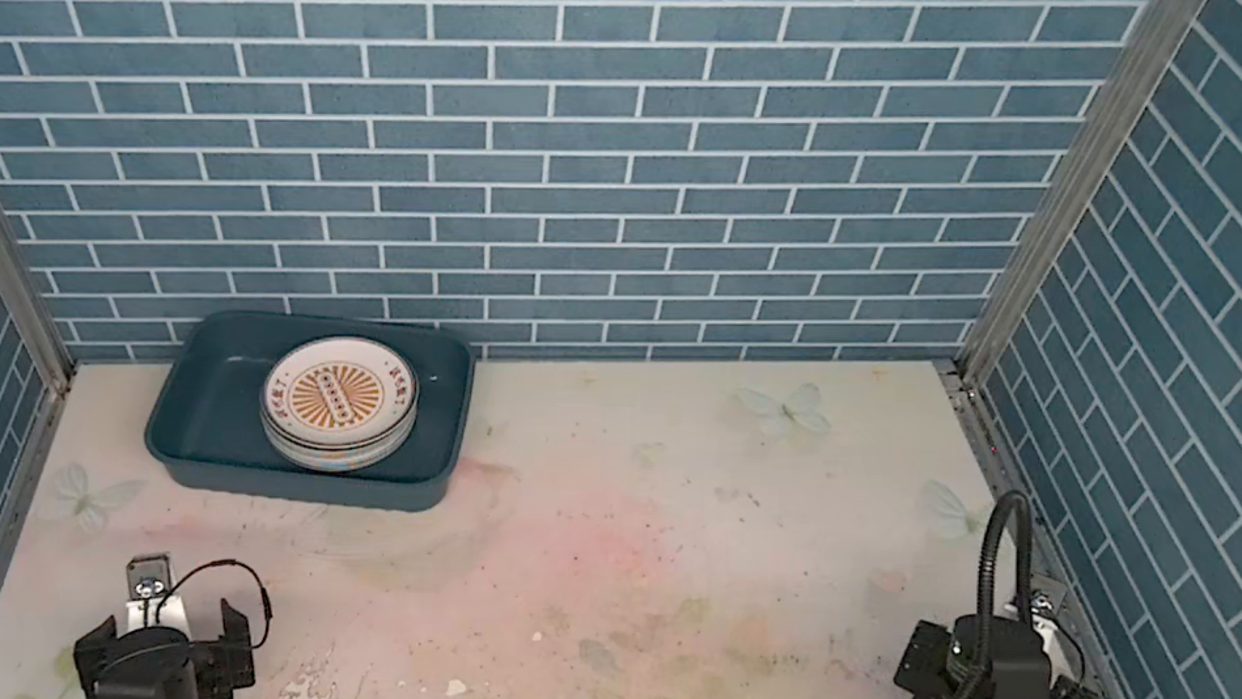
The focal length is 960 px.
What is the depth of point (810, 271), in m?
1.18
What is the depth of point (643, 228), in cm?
112.6
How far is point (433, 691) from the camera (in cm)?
95.9
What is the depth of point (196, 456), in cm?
114.1
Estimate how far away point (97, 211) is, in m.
1.11
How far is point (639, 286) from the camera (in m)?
1.19
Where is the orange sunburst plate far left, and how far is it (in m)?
(334, 402), 1.130 m
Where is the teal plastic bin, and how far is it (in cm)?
(210, 441), 116.3 cm
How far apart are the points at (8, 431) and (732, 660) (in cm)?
89.6
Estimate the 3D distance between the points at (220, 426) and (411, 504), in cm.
26.5
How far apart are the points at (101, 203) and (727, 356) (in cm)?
80.7
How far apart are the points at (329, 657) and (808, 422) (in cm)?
65.2
